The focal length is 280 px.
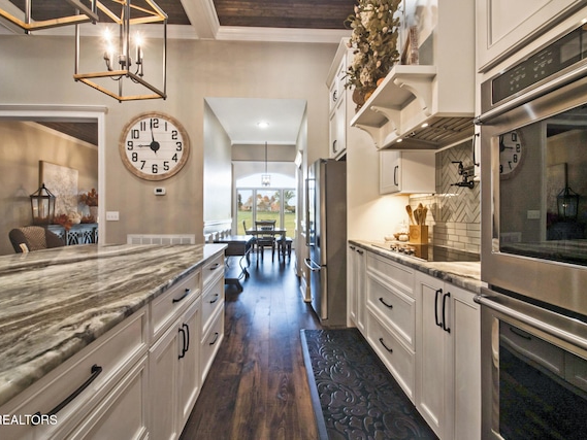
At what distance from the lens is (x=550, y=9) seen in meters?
0.92

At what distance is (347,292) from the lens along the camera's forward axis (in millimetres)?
2877

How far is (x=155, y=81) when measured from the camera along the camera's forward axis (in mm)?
3626

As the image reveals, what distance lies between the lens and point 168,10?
3.26m

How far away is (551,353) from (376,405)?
1224mm

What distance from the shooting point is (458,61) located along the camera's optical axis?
1.50m

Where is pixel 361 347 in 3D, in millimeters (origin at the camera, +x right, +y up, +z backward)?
(581, -1090, -2418)

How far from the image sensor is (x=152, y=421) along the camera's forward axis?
1004 millimetres

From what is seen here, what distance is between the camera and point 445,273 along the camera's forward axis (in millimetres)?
1245

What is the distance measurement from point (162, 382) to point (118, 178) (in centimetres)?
324

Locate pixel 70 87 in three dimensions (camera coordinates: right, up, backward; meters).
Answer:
(-2.78, 1.66, -3.55)

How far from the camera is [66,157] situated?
19.7 feet

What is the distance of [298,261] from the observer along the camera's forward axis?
5085 mm

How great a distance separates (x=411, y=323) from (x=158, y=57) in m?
4.08

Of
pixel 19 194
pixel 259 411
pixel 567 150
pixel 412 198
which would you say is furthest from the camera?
pixel 19 194

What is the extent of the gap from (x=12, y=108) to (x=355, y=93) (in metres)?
4.12

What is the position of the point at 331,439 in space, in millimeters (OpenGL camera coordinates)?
(194, -1114, -1439)

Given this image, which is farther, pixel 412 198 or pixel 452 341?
pixel 412 198

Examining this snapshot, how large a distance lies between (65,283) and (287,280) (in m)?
3.95

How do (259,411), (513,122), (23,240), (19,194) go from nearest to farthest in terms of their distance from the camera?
(513,122), (259,411), (23,240), (19,194)

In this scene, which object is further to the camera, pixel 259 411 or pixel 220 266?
pixel 220 266

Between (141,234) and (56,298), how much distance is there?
9.94ft

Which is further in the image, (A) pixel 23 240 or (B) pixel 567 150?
(A) pixel 23 240
